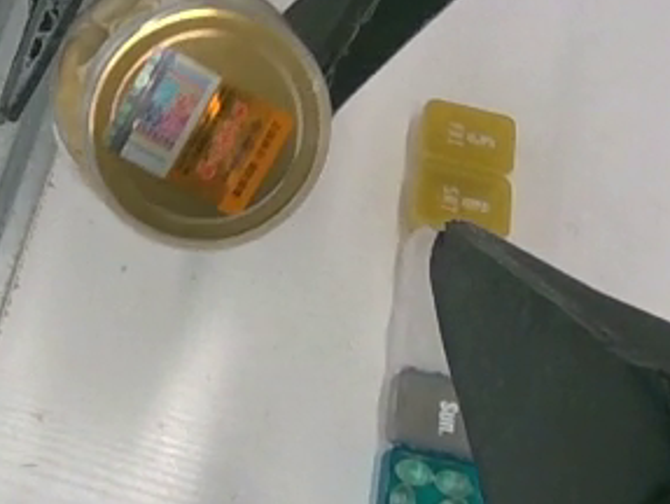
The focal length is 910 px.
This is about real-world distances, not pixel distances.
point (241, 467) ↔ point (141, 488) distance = 4 centimetres
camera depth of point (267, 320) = 38 centimetres
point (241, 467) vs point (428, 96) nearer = point (241, 467)
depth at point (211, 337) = 37 centimetres
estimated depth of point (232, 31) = 14 centimetres
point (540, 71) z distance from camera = 44 centimetres
